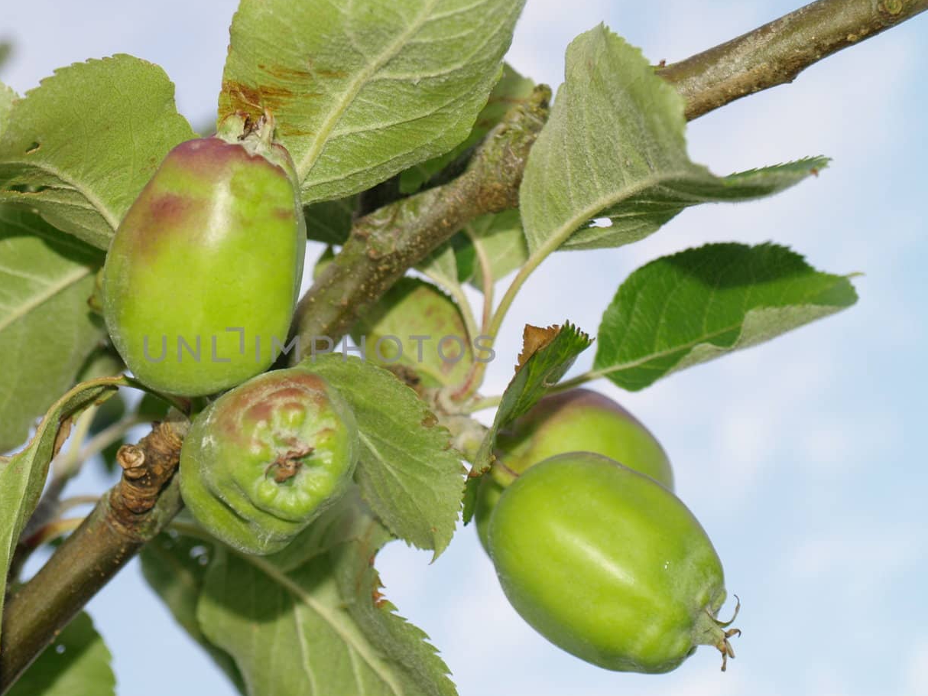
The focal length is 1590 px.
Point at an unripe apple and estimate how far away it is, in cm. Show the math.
Position in the image: (206, 265)
Edges: (167, 391), (263, 122)
Span in pixels = √((263 - 167)² + (391 - 122)²) = 286 px
Physical span ≈ 4.1 cm
Depth = focal length · physical span / span in pixels = 1590 · 4.1 / 286 = 22.8 cm
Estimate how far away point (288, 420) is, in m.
0.224
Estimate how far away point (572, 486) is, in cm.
26.1
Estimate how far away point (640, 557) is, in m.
0.254
